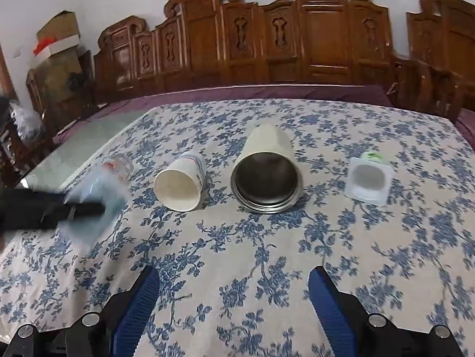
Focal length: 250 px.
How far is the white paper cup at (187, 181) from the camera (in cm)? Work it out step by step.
Actual size ≈ 6.7 cm
Edge pixels: (158, 174), (203, 186)
Size in pixels = sqrt((203 - 158)^2 + (186 - 174)^2) = 47 px
Depth = focal length * actual size / size in pixels = 250 * 6.7 / 47 = 35.6 cm
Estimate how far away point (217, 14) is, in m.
1.103
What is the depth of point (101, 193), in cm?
20.9
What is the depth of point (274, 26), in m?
1.045
